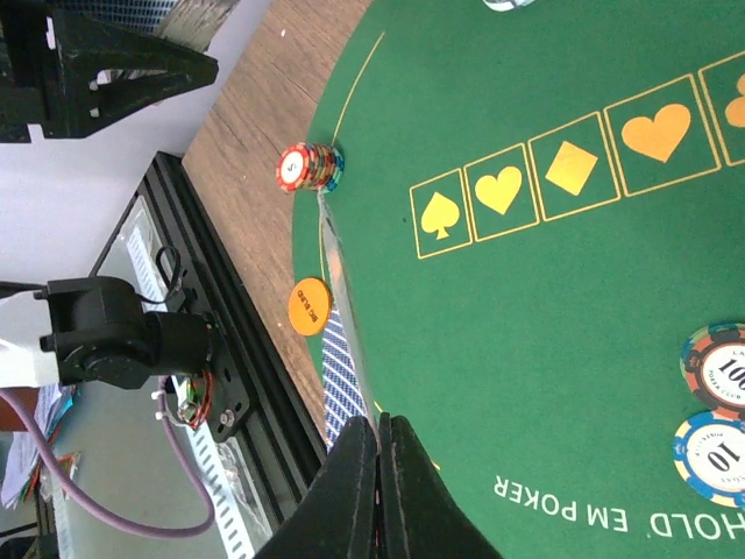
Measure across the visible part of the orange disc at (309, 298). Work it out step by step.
Real size: about 4.9 cm
Edges: (309, 277), (309, 334)
Apparent size = 334 - 277 = 57 px
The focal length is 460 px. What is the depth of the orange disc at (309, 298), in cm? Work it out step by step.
Distance from the camera = focal length * real size / apparent size = 460 * 4.9 / 57 = 39.5 cm
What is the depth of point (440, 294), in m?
0.315
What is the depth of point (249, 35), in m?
0.549
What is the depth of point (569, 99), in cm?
27.5
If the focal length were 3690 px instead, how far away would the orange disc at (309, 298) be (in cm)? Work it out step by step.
Distance from the camera = focal length * real size / apparent size = 3690 * 4.9 / 57 = 317.2 cm
